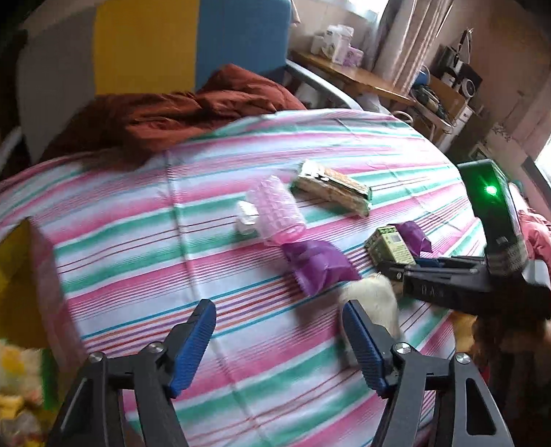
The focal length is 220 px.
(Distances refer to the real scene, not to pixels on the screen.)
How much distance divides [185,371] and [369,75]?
142.1cm

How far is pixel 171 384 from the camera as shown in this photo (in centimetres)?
5.7

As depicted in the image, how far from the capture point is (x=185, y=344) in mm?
78

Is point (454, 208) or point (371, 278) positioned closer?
point (371, 278)

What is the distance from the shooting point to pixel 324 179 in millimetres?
271

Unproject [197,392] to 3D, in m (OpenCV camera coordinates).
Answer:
(-0.058, 0.121, 0.120)

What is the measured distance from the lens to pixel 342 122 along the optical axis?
43.8 centimetres

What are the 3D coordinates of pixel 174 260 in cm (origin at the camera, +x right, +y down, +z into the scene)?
(-9.1, 3.2, 18.4)

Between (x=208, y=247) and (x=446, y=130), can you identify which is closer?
(x=208, y=247)

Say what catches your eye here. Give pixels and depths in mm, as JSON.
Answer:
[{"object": "purple packet", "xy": [317, 267], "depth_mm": 178}]

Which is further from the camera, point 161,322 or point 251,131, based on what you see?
point 251,131

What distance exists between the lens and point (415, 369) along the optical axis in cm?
5.6

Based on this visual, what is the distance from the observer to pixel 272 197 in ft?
0.706

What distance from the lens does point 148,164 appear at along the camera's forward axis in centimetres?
25.1

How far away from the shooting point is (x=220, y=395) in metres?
0.123

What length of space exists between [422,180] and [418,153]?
140 millimetres

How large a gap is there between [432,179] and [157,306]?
0.538 meters

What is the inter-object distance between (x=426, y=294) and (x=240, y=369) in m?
0.147
